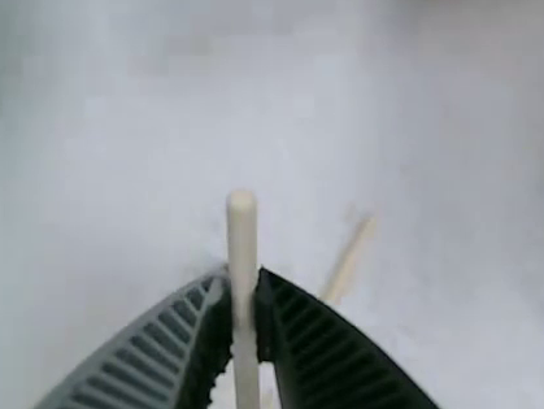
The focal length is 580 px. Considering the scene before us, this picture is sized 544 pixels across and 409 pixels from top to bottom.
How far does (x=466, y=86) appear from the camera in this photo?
24.8 centimetres

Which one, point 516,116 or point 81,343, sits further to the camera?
point 81,343

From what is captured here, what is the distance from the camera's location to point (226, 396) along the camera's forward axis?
28.3 cm

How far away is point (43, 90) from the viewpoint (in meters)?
0.321

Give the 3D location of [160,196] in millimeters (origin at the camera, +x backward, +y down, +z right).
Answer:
(-301, -4, -57)

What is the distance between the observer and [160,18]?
0.293 metres

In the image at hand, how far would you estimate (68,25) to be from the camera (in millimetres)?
311

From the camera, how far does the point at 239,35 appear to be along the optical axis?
0.917 ft

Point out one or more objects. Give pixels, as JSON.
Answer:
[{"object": "wooden chopstick", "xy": [243, 217]}]

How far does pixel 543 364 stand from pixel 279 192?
0.134 metres

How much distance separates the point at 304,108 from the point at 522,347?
0.140m

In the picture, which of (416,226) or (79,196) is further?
(79,196)

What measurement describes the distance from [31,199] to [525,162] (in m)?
0.256

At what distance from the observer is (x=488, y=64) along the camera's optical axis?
244mm

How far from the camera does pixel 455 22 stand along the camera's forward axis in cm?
24.7

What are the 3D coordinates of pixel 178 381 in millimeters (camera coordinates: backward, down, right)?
(-97, 29, -15)

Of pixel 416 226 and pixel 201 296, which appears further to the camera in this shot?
pixel 416 226

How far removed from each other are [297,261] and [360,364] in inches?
7.00
